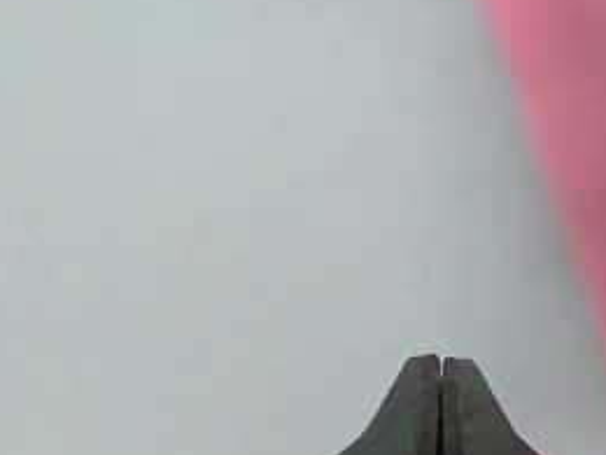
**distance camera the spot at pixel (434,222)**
Roughly 0.197 metres from the viewpoint.

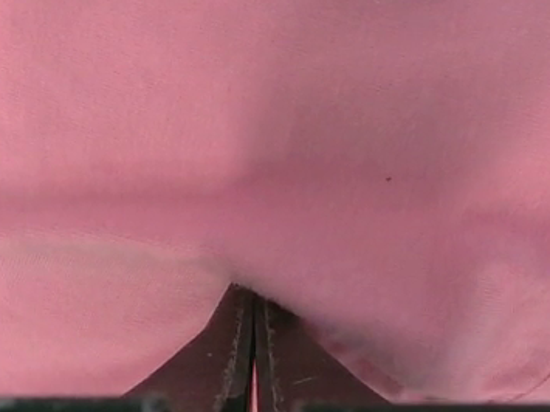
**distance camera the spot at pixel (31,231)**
Roughly 0.140 metres from the viewpoint.

